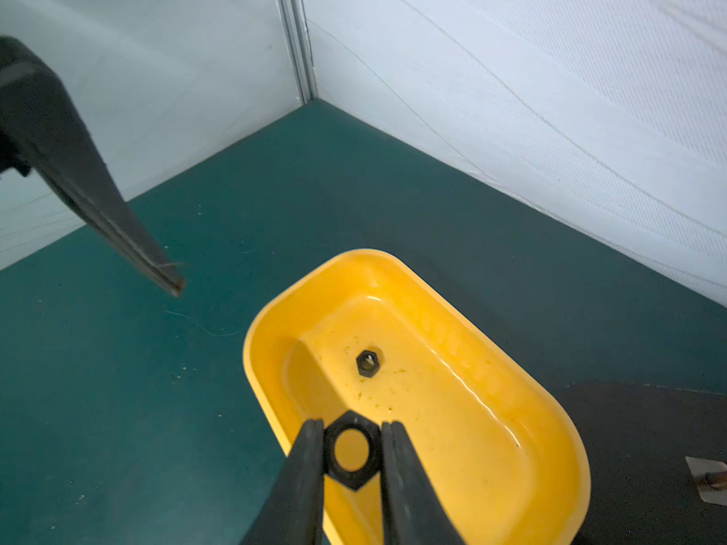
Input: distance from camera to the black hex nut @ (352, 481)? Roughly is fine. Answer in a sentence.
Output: The black hex nut @ (352, 481) is at a depth of 78 millimetres.
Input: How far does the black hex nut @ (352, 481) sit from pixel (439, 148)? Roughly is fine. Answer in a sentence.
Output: Measured in 3D, the distance from pixel (439, 148) to the black hex nut @ (352, 481) is 486 millimetres.
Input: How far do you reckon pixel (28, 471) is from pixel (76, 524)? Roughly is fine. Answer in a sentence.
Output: Pixel (76, 524) lies at a distance from pixel (28, 471) of about 77 millimetres.
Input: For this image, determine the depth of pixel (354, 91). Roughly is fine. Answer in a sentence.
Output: From the viewpoint of this photo, pixel (354, 91) is 554 millimetres away.
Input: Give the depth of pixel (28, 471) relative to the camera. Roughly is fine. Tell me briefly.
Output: By my estimate, pixel (28, 471) is 266 millimetres from the camera.
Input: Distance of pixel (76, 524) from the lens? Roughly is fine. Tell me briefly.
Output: Pixel (76, 524) sits 243 millimetres from the camera.
